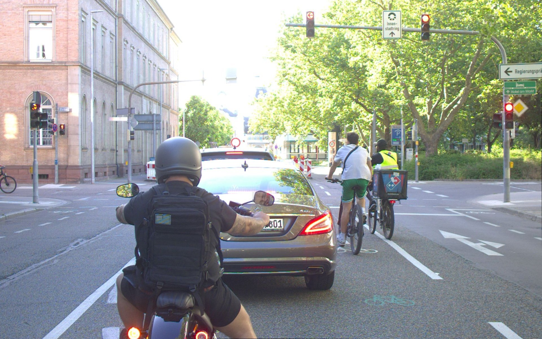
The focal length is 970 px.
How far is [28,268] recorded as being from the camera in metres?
13.4

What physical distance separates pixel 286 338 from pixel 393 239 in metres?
9.20

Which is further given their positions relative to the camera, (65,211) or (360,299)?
(65,211)

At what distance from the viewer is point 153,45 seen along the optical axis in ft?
237

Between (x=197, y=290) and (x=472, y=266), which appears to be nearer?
(x=197, y=290)

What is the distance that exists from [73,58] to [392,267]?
3776cm

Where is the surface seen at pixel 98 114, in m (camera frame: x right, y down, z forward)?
(-9.08, -2.72, 51.40)

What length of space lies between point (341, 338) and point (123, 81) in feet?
173

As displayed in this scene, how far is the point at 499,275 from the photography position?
1233 cm

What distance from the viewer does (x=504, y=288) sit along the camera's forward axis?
11.1m

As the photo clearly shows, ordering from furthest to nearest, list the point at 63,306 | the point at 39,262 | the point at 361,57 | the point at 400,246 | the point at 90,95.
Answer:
the point at 361,57 → the point at 90,95 → the point at 400,246 → the point at 39,262 → the point at 63,306

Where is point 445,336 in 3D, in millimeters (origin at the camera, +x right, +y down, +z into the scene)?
(1489, 1433, 8197)

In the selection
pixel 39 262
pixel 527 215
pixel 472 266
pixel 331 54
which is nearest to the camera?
pixel 472 266

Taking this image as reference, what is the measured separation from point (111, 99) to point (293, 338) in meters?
48.7

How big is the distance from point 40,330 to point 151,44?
6373cm

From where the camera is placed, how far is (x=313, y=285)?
10615 mm

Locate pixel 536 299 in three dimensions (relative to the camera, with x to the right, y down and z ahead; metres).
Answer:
(2.86, 1.41, 10.33)

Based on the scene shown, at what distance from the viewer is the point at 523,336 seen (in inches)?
324

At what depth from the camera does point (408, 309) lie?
9522 mm

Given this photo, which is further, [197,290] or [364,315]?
[364,315]

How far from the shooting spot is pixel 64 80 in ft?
159

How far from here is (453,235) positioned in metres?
18.5

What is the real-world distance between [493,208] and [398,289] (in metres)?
17.8
